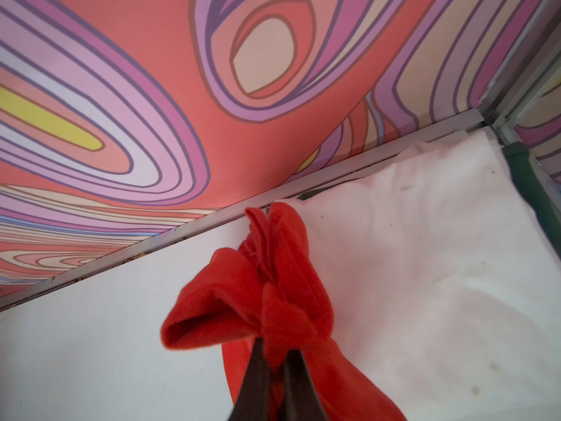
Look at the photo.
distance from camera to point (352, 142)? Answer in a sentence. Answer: Relative to the camera, point (352, 142) sits at a depth of 33.6 cm.
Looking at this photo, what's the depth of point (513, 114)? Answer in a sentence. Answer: Seen from the camera, point (513, 114) lies at a depth of 30.4 cm.
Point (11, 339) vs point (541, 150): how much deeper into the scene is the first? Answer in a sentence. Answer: The additional distance from the camera to point (11, 339), beyond point (541, 150), is 13.8 cm.
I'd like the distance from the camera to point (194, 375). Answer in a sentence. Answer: The estimated depth of point (194, 375) from the camera is 31.6 cm.
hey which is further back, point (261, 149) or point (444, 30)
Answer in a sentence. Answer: Of the two, point (261, 149) and point (444, 30), the farther is point (261, 149).
